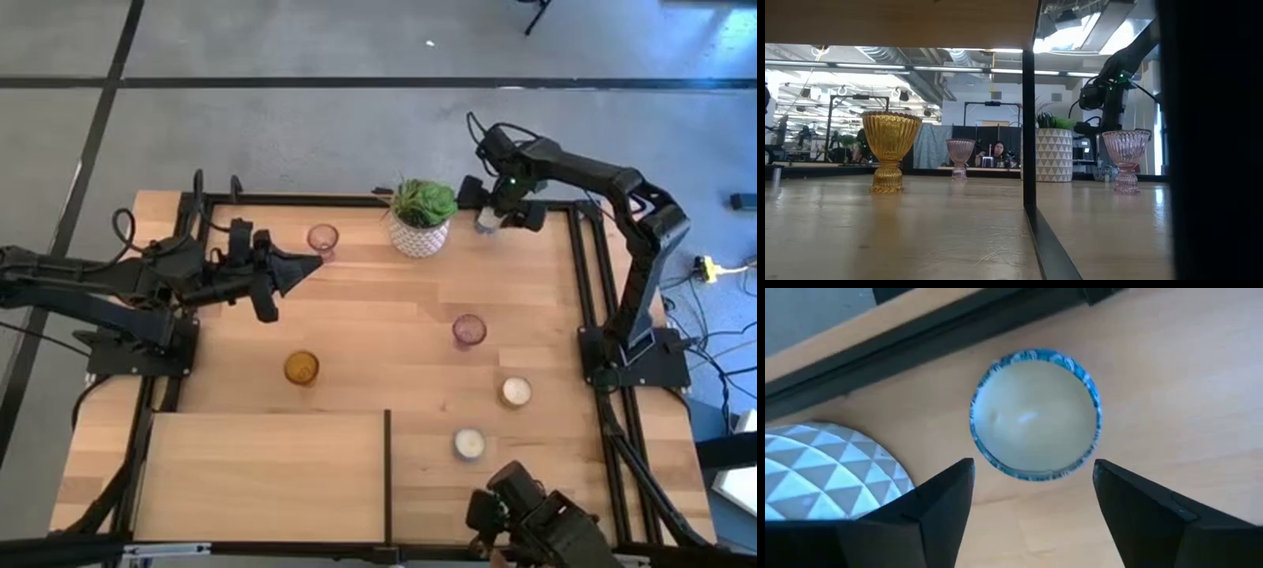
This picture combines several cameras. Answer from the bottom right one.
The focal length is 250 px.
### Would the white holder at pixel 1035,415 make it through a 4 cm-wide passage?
nope

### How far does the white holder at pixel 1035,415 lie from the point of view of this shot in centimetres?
11.7 cm

